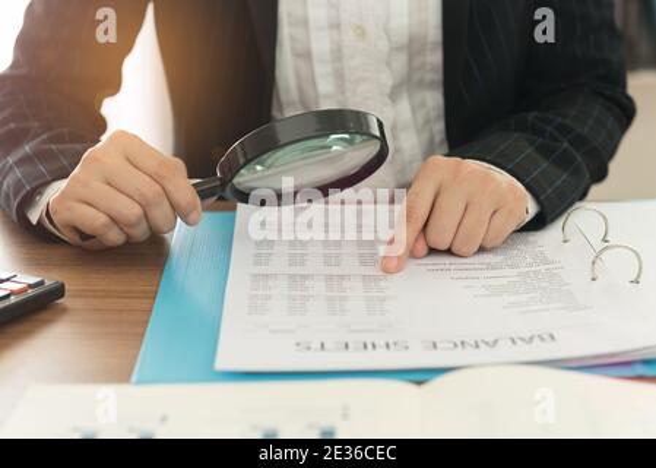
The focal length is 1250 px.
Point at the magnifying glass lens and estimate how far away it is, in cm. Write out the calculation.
Position in the image: (309, 163)
Endpoints: (233, 180), (380, 144)
Apparent span = √((380 − 233)² + (180 − 144)²) = 151 px
Actual span ≈ 9.8 cm
Distance from the camera = focal length × actual span / apparent span = 1250 × 9.8 / 151 = 81.1 cm
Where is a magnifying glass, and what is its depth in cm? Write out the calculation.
Position in the image: (300, 158)
Endpoints: (81, 234), (384, 135)
Apparent span = √((384 − 81)² + (234 − 135)²) = 319 px
Actual span ≈ 20.3 cm
Distance from the camera = focal length × actual span / apparent span = 1250 × 20.3 / 319 = 79.5 cm
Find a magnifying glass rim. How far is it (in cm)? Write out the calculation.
Position in the image: (298, 135)
Endpoints: (219, 161), (383, 129)
Apparent span = √((383 − 219)² + (161 − 129)²) = 167 px
Actual span ≈ 10.4 cm
Distance from the camera = focal length × actual span / apparent span = 1250 × 10.4 / 167 = 77.8 cm
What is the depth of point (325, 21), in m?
1.059
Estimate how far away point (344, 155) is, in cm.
80.9
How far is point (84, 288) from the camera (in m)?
0.797
